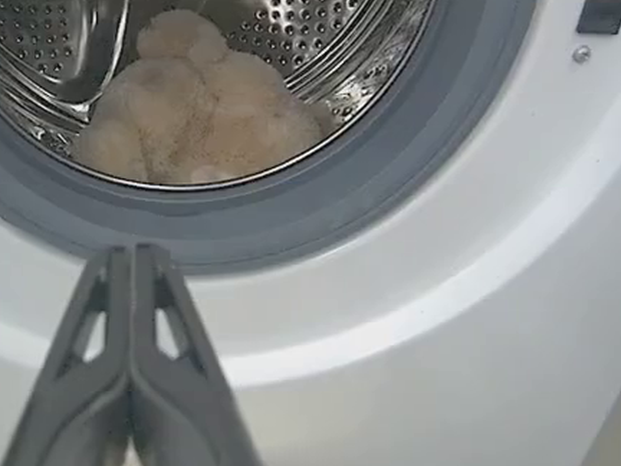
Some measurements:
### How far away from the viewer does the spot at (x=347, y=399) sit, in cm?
49.3 cm

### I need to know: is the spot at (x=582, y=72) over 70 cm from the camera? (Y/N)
N

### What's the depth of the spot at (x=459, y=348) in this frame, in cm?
48.5 cm

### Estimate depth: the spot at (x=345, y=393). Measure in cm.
48.9 cm

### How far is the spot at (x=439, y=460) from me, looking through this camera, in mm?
547 mm

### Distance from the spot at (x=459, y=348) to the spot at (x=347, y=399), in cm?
8.0 cm

